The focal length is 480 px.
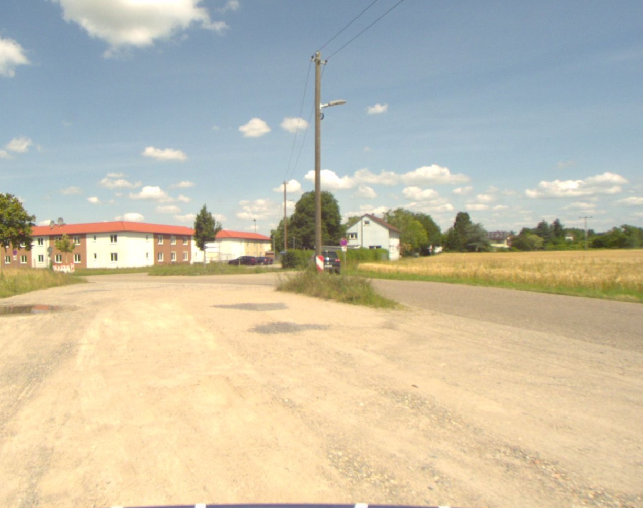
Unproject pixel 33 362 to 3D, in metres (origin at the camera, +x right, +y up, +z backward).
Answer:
(-4.56, -1.73, -6.65)

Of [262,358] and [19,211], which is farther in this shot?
[19,211]

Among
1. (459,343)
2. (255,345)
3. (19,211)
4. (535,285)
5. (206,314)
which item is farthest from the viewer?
(19,211)

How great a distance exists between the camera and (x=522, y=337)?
9441mm

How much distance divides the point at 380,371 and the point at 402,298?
343 inches

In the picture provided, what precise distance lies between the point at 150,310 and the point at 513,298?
410 inches

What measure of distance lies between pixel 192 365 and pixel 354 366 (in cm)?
232

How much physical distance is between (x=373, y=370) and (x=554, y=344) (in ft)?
11.3

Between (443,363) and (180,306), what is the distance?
9.37 metres

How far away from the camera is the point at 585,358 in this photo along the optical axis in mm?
7766

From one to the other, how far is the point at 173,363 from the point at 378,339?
12.6 feet

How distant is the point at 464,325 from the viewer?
417 inches

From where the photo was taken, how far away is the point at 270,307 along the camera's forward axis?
1358 cm

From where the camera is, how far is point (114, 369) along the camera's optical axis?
6396 millimetres

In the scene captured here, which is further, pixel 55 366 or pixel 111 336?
pixel 111 336

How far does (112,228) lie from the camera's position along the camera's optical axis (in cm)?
6629

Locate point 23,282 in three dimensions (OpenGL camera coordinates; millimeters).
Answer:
(-15534, -1464, -21898)

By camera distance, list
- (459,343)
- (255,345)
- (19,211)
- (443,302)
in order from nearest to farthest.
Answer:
1. (255,345)
2. (459,343)
3. (443,302)
4. (19,211)

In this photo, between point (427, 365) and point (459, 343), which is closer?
point (427, 365)

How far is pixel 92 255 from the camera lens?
66.8m

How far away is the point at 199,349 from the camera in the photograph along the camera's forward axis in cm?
788

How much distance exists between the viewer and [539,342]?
8.90 m

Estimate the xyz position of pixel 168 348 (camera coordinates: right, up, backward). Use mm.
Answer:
(-2721, -1656, -7946)
